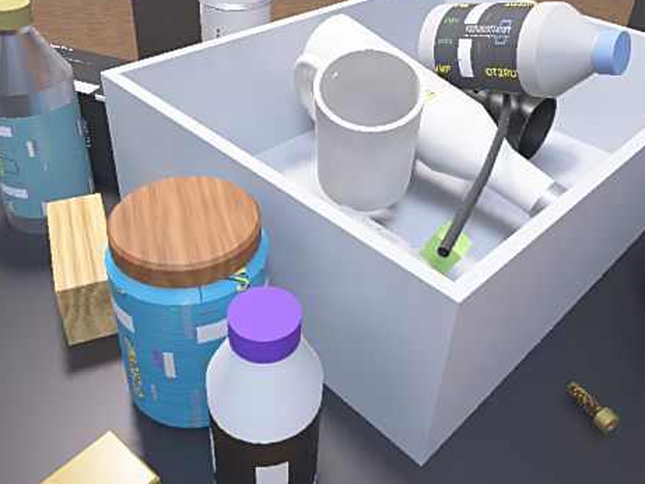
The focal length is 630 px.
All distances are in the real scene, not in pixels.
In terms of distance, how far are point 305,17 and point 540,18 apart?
203mm

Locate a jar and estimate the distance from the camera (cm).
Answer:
[179, 286], 28.8 cm

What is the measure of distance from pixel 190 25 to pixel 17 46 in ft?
6.549

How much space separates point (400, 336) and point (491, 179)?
0.174m

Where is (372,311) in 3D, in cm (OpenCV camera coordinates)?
(2.5, 3.4, 31.7)

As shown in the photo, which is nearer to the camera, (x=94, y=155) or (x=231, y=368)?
(x=231, y=368)

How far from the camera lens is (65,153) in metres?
0.447

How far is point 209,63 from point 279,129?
11.4 centimetres

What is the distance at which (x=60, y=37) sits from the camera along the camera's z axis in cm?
249.3

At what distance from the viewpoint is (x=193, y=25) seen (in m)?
2.259

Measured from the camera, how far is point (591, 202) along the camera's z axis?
0.352m

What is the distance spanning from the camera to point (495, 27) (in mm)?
439

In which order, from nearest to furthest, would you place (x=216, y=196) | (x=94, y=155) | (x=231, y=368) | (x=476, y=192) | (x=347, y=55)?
(x=231, y=368), (x=216, y=196), (x=476, y=192), (x=347, y=55), (x=94, y=155)

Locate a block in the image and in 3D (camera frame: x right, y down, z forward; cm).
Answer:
(456, 253), at (8.1, 0.7, 38.4)

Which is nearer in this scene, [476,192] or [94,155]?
[476,192]

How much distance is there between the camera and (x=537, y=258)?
32.6 cm

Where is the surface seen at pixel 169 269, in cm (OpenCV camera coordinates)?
(-6.8, 1.2, 28.2)

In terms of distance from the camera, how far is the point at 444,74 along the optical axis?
0.484 m

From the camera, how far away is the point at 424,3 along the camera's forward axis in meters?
0.643
